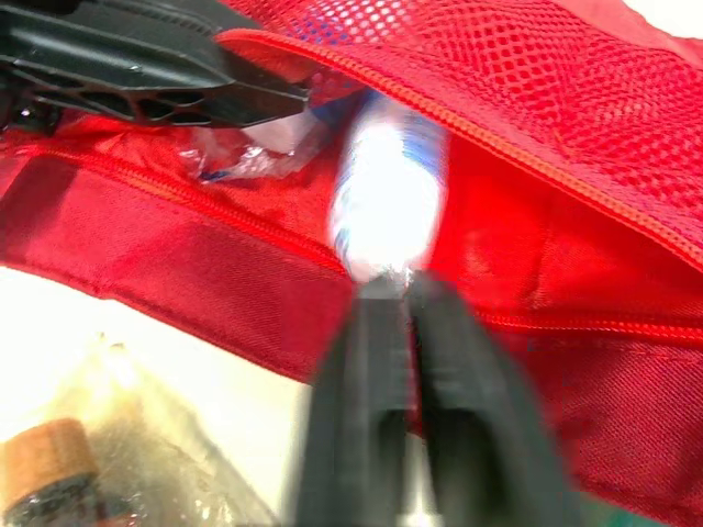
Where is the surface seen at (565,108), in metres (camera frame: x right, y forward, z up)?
(0.055, 0.111, 0.041)

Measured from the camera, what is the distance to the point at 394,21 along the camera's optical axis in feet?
0.361

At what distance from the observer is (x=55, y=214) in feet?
0.506

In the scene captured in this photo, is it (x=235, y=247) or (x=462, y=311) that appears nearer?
(x=462, y=311)

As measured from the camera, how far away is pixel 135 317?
13.6cm

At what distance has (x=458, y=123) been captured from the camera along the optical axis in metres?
0.090

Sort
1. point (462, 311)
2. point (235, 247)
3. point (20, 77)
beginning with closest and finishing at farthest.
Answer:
point (462, 311) → point (20, 77) → point (235, 247)

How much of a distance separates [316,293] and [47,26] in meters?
0.093

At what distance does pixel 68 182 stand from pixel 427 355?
6.17 inches

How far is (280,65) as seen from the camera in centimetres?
10.8

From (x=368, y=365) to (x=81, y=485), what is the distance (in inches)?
3.98

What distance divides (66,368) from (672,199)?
0.171 m

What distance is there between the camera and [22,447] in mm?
118

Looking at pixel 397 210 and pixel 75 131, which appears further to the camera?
pixel 75 131

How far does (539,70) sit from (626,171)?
0.111 ft

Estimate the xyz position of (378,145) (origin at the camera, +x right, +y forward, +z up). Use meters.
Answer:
(0.006, 0.109, 0.030)

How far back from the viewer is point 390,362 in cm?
6.4

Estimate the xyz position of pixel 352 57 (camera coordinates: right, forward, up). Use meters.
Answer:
(0.000, 0.093, 0.045)

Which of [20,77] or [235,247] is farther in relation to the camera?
[235,247]

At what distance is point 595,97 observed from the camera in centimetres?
11.6

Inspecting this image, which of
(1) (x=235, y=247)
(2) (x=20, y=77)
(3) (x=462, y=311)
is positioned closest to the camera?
(3) (x=462, y=311)

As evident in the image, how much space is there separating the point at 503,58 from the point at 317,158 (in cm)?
6.5

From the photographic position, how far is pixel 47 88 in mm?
108
